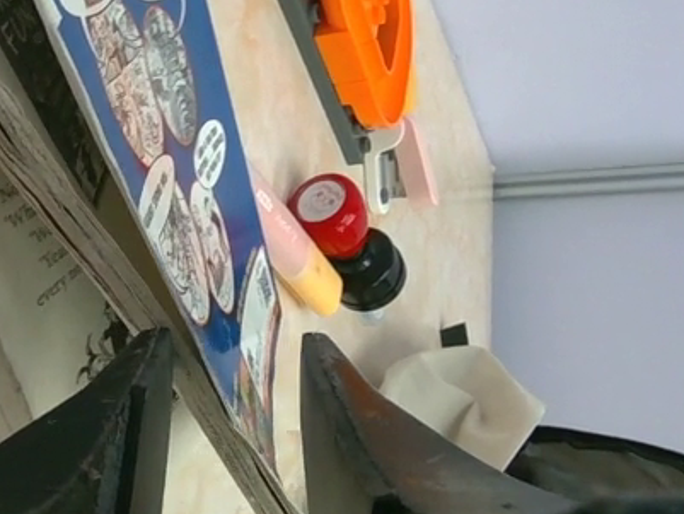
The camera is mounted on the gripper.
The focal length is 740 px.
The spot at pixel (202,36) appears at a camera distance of 0.211 meters.
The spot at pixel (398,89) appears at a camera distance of 0.444 meters.
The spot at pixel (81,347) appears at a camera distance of 0.204 meters.
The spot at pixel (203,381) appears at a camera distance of 0.177 meters.
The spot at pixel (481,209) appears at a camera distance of 0.930 meters.
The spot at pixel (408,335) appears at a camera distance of 0.575 meters.
